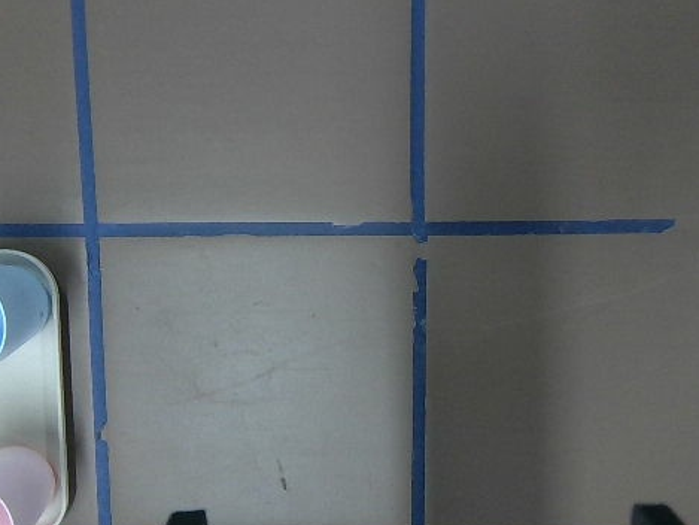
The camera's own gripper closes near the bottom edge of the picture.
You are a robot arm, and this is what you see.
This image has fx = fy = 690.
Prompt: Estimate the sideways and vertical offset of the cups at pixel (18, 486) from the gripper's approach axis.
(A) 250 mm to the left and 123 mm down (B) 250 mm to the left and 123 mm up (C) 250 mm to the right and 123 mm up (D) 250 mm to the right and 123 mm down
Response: (A) 250 mm to the left and 123 mm down

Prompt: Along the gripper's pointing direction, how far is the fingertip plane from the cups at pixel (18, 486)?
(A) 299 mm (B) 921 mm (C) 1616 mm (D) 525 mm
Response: (A) 299 mm

